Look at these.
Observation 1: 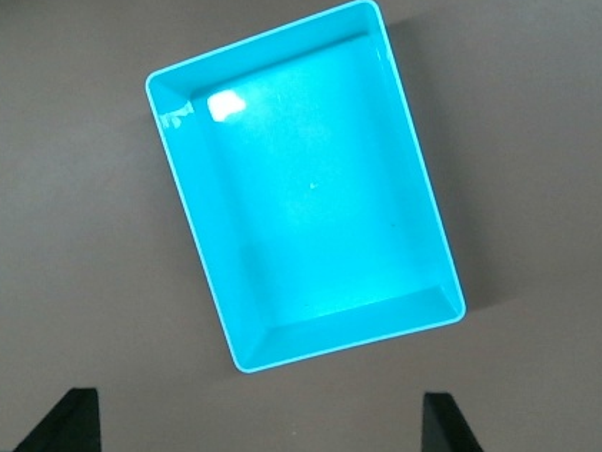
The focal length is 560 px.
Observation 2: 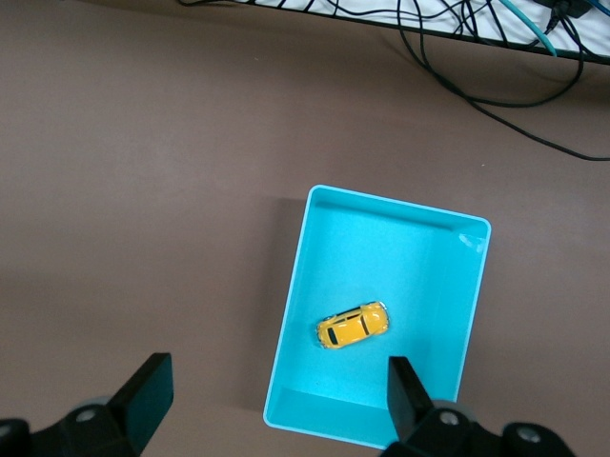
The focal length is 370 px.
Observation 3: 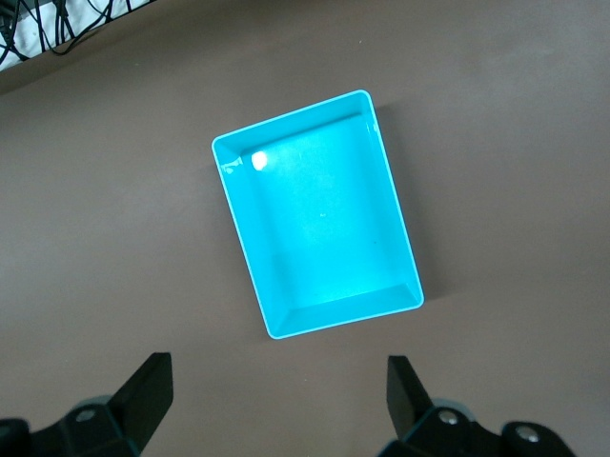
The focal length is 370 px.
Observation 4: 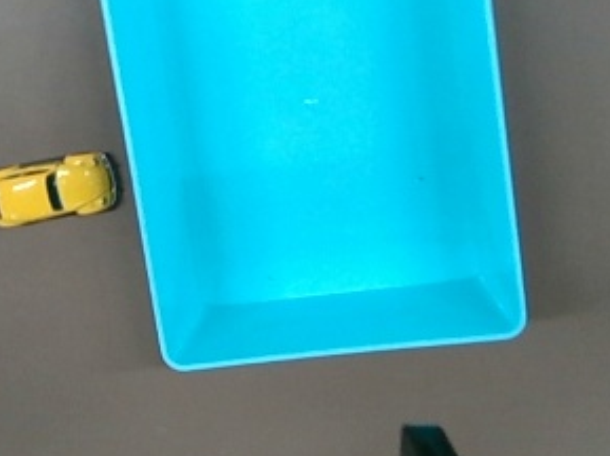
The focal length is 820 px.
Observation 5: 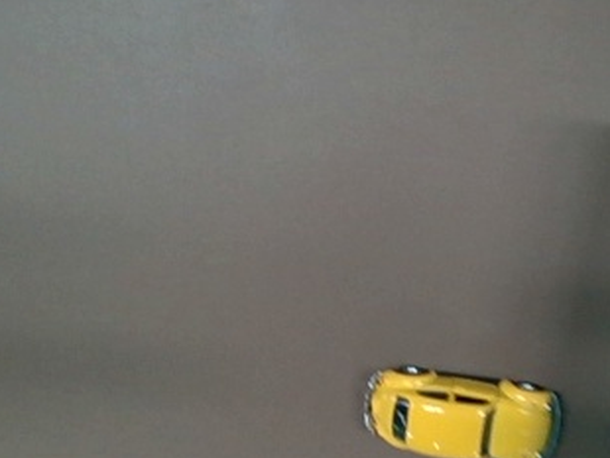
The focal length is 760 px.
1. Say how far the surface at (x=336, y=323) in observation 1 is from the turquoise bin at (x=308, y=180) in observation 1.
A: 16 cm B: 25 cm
A
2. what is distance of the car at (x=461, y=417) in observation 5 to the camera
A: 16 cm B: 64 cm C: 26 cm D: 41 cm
D
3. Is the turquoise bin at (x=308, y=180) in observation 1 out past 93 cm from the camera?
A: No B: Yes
A
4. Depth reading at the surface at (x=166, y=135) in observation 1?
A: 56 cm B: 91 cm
A
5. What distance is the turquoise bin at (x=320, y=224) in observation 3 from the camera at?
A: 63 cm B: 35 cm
A
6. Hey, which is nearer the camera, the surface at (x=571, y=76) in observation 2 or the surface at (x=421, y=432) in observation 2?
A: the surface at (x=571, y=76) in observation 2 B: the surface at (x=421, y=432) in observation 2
B
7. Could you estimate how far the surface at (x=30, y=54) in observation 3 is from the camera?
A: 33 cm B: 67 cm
B
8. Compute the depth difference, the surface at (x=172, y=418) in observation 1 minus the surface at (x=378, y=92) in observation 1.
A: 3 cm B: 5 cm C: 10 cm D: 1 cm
C
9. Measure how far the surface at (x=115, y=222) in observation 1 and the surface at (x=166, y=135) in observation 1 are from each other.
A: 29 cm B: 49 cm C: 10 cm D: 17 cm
D
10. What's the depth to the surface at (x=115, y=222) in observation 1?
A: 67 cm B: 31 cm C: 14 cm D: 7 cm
A
